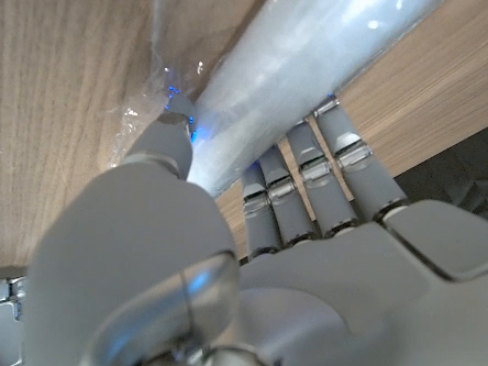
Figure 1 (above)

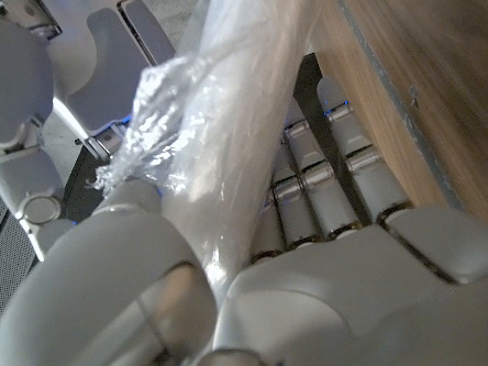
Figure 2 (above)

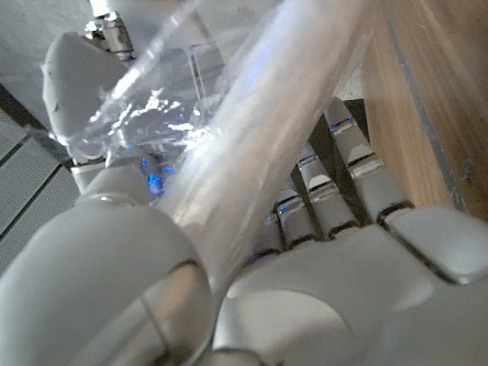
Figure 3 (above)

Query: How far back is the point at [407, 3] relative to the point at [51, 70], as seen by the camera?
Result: 23.9 cm
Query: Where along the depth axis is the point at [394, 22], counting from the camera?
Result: 44.7 cm
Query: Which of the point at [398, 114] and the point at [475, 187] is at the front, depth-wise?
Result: the point at [475, 187]
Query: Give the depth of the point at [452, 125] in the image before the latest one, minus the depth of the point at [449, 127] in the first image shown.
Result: -7.0 cm
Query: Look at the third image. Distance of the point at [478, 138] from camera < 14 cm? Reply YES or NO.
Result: NO
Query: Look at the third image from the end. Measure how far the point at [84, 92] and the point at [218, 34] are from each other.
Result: 7.4 cm
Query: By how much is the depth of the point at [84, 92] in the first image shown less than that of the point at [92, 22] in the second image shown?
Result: 2.7 cm
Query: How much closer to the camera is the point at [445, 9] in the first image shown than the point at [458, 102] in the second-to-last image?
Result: 4.4 cm
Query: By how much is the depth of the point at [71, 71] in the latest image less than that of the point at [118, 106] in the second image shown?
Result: 3.1 cm
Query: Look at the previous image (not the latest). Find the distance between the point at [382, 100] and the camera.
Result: 31.5 cm
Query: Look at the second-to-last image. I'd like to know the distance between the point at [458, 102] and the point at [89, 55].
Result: 26.4 cm
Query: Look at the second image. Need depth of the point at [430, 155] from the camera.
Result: 22.7 cm
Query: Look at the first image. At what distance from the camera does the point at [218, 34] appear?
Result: 12.2 cm
